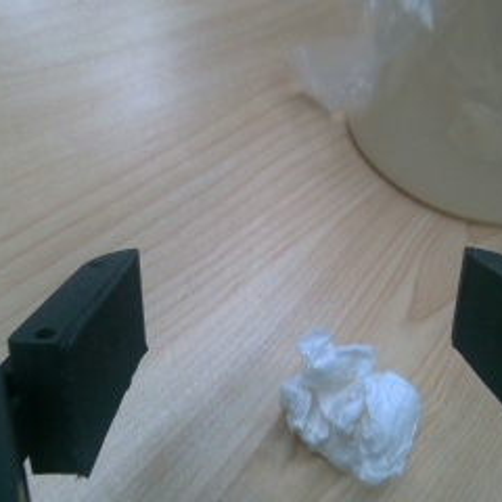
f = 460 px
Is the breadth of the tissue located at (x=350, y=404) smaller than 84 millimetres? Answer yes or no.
yes
